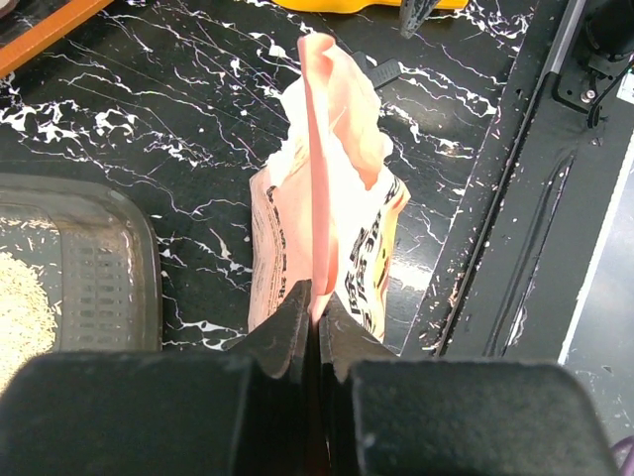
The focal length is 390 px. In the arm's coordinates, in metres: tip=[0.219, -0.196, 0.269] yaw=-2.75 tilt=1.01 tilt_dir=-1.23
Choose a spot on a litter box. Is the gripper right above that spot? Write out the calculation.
Litter box: pixel (80, 233)
Where the gripper would land: (296, 296)
Offset right in the picture ≈ -0.176 m
Offset up in the picture ≈ 0.047 m
Picture right, in the arm's axes = (cos(yaw), sin(yaw)) = (cos(-2.75), sin(-2.75)) = (-0.924, -0.382)
Picture up, in the arm's axes = (-sin(yaw), cos(yaw)) = (0.382, -0.924)
Move = offset right × picture right + offset up × picture up = -0.176 × (-0.924, -0.382) + 0.047 × (0.382, -0.924) = (0.181, 0.024) m
Target = tip + move = (0.219, -0.196) + (0.181, 0.024) = (0.400, -0.172) m
Length of the move = √(0.181² + 0.024²) = 0.183 m
Lined up (within 0.02 m)? 0.183 ≥ 0.02, so no
